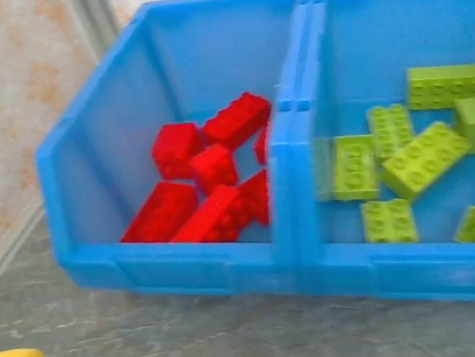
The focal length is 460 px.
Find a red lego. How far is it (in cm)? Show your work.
Pixel: (237, 121)
Endpoints: (226, 107), (249, 136)
Size in the image = √((249 − 226)² + (136 − 107)²) = 37 px
True size ≈ 3.5 cm
Distance = focal length × true size ÷ size in the image = 460 × 3.5 ÷ 37 = 43.5 cm
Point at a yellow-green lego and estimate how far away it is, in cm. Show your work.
Pixel: (416, 166)
Endpoints: (410, 142), (439, 177)
Size in the image = √((439 − 410)² + (177 − 142)²) = 45 px
True size ≈ 3.3 cm
Distance = focal length × true size ÷ size in the image = 460 × 3.3 ÷ 45 = 33.7 cm
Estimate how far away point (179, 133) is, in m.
0.392
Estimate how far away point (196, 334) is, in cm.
29.4
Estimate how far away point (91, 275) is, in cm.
29.0
